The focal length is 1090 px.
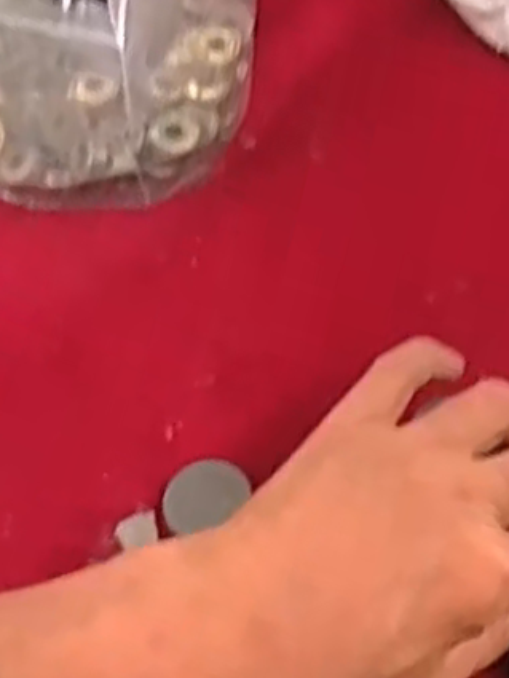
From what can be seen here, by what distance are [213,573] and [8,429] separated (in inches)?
5.45

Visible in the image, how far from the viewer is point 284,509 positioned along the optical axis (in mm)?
343

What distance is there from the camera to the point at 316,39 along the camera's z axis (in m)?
0.52

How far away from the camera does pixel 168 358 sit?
448mm

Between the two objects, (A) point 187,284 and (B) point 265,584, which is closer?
(B) point 265,584

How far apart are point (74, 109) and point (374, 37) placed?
0.15 meters

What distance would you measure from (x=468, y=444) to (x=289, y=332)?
12.4cm

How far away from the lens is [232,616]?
0.32 meters

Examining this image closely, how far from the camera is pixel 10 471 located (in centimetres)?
42.8

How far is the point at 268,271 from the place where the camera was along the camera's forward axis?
472 mm

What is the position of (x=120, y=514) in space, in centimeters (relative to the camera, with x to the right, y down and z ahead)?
(-5.1, 6.7, 41.7)

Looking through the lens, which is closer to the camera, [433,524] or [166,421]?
[433,524]

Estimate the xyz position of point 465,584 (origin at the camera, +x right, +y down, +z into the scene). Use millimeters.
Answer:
(60, 70, 314)

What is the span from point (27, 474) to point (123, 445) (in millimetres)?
39

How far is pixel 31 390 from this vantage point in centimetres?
43.8

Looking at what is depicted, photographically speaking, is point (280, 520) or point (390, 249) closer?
point (280, 520)

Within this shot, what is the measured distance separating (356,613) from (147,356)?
16.5cm

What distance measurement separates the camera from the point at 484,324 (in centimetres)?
45.8

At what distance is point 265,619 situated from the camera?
32.0 cm

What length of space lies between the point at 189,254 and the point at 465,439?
0.17 meters

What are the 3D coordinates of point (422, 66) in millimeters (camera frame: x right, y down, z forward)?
(79, -128, 512)
